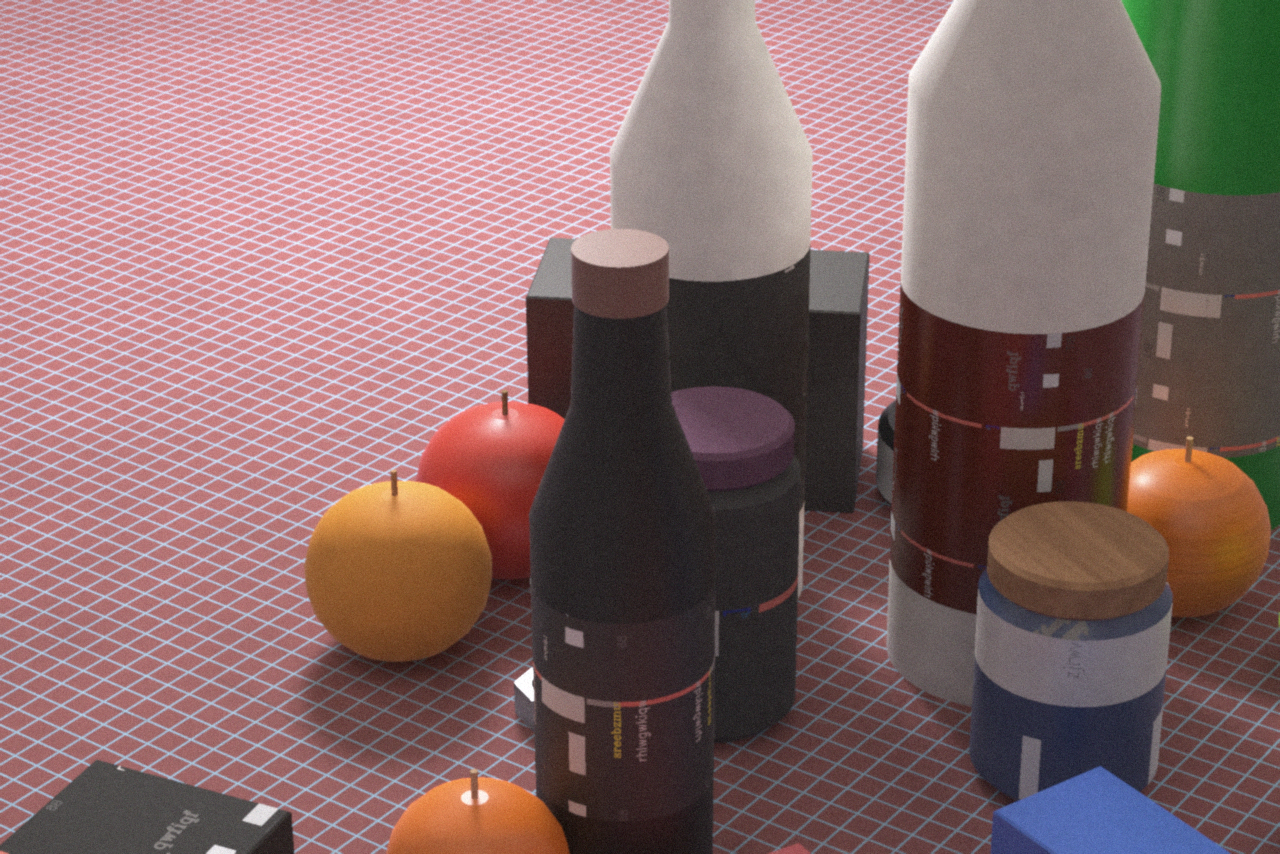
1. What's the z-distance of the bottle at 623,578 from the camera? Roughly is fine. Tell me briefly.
Somewhere near 892 millimetres.
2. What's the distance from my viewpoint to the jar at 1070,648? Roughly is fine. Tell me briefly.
970 millimetres.
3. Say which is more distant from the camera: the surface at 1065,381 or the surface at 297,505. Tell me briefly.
The surface at 297,505 is more distant.
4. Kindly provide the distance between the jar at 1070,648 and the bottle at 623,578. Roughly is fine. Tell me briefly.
Somewhere around 173 millimetres.
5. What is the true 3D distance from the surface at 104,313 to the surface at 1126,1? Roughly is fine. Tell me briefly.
Looks like 542 millimetres.
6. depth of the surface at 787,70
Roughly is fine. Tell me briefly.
Around 1699 millimetres.
